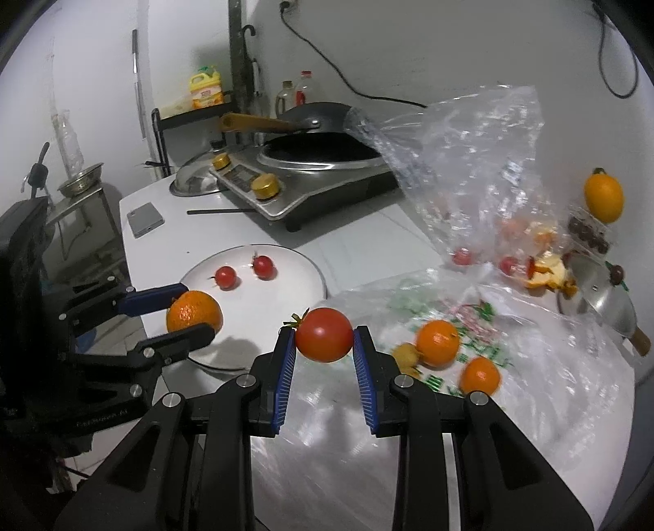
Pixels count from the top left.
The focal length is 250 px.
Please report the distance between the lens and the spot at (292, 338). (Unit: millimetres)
around 112 mm
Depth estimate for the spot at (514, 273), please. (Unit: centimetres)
around 27.6 cm
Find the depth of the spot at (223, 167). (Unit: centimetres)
around 47.6 cm
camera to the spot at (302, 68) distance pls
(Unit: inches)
around 27.6 in
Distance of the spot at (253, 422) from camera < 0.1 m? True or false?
true
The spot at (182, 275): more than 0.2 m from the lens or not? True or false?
true
